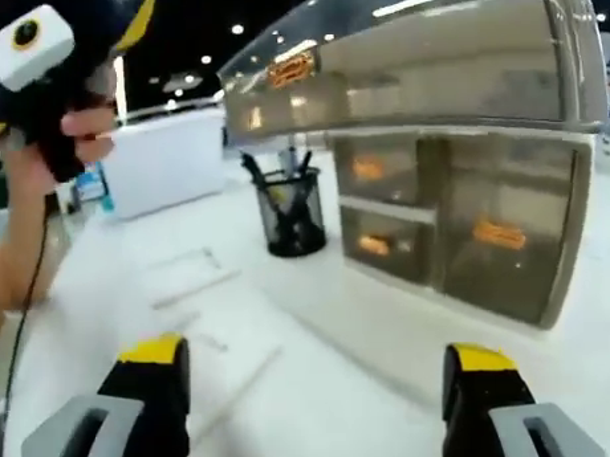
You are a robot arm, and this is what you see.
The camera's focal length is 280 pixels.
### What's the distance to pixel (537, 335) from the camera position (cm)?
14.1 cm

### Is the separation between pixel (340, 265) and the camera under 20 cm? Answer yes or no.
No

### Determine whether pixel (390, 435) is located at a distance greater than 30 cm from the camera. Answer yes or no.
No

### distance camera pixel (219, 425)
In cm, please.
13.6 cm

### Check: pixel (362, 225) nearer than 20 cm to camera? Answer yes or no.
No

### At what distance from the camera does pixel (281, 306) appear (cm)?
25.3 cm

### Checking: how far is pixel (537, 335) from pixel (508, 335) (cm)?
2.5 cm

